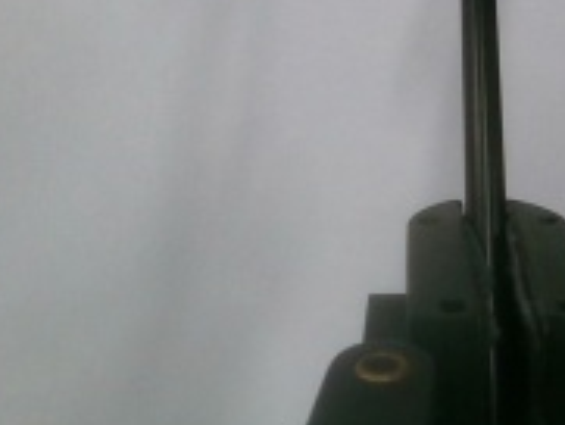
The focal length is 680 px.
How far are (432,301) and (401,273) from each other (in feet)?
0.28

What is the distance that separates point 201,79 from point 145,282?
0.06 m

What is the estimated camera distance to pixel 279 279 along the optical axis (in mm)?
166

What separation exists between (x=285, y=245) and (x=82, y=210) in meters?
0.05

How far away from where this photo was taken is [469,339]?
0.08 meters

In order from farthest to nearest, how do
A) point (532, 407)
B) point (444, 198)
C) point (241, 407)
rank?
point (444, 198) > point (241, 407) > point (532, 407)

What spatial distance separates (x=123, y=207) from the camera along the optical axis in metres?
0.17

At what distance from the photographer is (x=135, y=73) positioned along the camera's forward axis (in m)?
0.19

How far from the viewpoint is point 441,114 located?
0.19m

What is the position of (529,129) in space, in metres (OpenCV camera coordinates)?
(0.071, -0.024, 0.186)

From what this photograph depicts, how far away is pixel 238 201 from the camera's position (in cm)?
17.4

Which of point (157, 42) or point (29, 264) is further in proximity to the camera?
point (157, 42)

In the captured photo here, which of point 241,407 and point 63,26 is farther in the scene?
point 63,26

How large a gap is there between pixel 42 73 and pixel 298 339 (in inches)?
3.71

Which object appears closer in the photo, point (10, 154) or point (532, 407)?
point (532, 407)

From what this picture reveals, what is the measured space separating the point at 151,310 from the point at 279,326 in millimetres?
29

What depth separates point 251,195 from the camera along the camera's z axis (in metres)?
0.17

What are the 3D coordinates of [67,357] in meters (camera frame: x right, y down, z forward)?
(-0.045, 0.031, 0.158)

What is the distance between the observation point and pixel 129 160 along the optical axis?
17.7cm

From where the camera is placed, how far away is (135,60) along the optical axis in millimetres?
189

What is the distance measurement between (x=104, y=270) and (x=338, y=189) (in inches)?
2.31

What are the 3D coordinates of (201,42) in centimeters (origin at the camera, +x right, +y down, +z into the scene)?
(-2.1, -4.6, 19.3)

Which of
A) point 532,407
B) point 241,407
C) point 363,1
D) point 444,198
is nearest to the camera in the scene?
point 532,407
